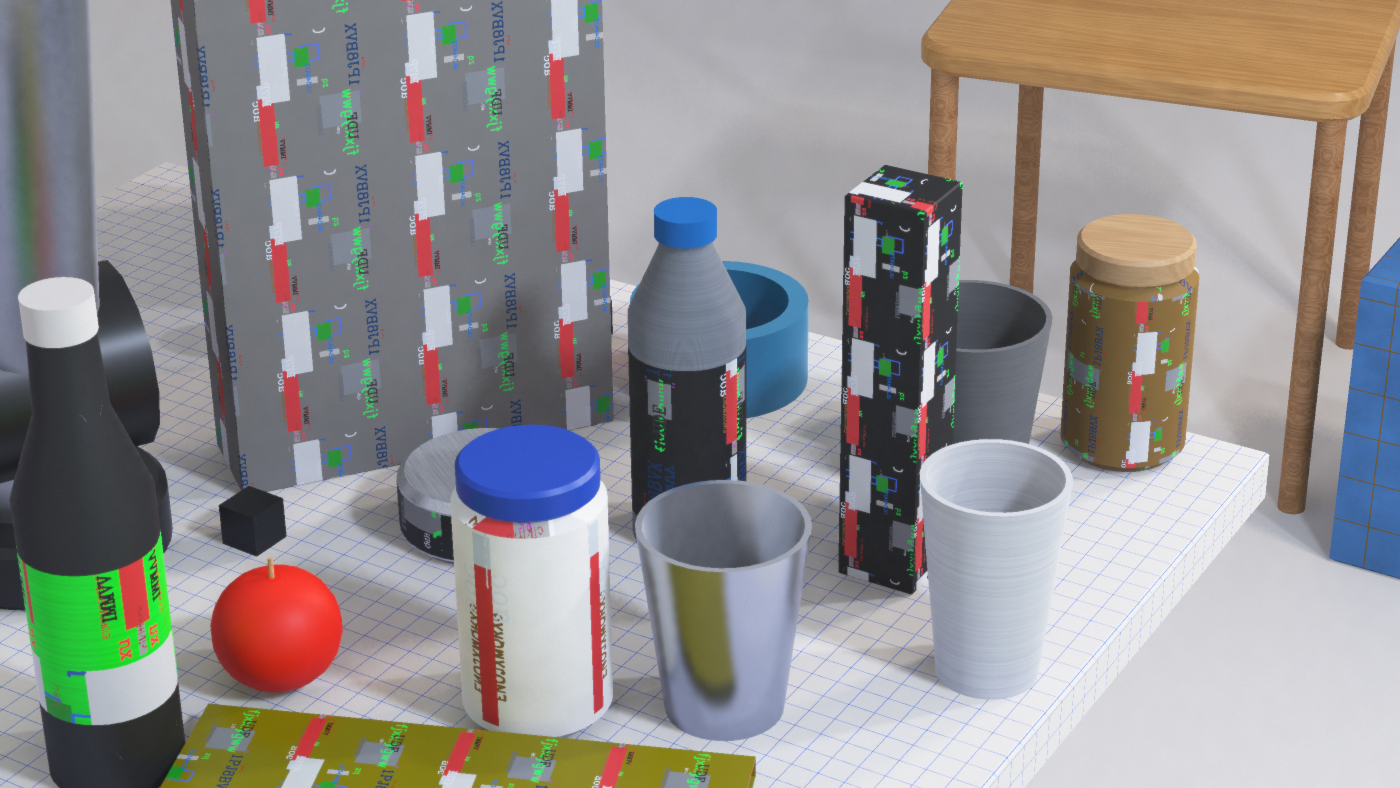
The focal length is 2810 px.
### Can you tell how far the cube at (252, 521) is from the camera?
1.39 m

### Is the point at (1295, 766) less than 4 m out from the lens? Write 1 for yes and 0 for no.
1

### Under 3 m from the camera, the point at (177, 570)? Write 1 for yes and 0 for no.
1

### Is the point at (1361, 520) located more distant from the camera compared to the box at (895, 366)? Write 1 for yes and 0 for no.
1

### Which of the point at (252, 410) and the cup at (723, 610) is the camera farther from?
the point at (252, 410)

### What's the as-the-crow-flies distance from the cup at (723, 610) to the box at (895, 366)?
0.16 m

### Quick check: how far is the point at (1295, 766) from the cube at (252, 521)?
1.35 m

### How far off is the point at (780, 729) from whoever took this picture?
1.26 m

